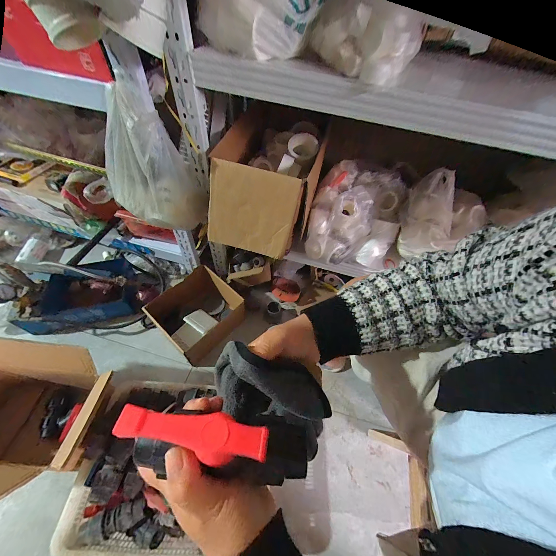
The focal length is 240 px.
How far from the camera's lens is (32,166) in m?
0.853

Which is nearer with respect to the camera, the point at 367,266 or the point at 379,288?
the point at 379,288

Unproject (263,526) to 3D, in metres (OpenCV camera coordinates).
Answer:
(-0.011, 0.193, 0.186)

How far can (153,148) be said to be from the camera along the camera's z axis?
19.94 inches

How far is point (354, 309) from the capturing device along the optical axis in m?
0.302

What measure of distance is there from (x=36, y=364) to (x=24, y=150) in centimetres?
74.7

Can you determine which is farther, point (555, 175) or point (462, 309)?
point (555, 175)

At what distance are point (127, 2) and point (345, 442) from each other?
0.958 m

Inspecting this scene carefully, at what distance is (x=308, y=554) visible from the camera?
536 millimetres

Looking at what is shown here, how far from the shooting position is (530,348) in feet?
0.635

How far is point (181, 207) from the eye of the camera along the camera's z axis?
61.1 centimetres

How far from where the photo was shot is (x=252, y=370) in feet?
0.696

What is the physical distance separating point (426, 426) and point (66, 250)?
129.2cm

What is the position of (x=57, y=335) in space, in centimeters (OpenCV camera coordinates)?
(-71.8, 18.7, 77.9)

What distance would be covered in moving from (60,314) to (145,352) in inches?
11.24

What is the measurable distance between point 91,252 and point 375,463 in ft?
4.168

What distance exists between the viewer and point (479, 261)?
254mm

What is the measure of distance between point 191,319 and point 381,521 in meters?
0.730

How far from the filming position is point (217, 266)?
93.1cm

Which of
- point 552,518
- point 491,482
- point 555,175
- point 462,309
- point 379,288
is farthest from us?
point 555,175

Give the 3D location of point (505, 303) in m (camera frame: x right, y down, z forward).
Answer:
(0.216, 0.024, 0.228)

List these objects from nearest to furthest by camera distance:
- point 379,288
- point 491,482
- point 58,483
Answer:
point 491,482 < point 379,288 < point 58,483

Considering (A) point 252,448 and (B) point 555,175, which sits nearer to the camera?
(A) point 252,448
